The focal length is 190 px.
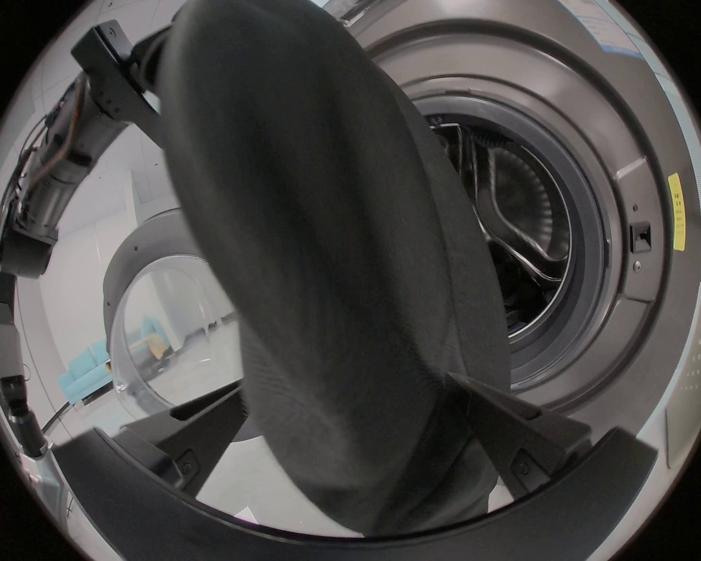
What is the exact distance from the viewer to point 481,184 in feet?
1.011

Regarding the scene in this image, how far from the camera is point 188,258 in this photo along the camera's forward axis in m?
0.235

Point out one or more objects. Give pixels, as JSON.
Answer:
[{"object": "garment", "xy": [314, 255]}]

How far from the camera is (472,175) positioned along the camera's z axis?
313mm

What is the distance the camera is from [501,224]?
31.1 cm

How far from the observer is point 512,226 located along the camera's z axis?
0.299m
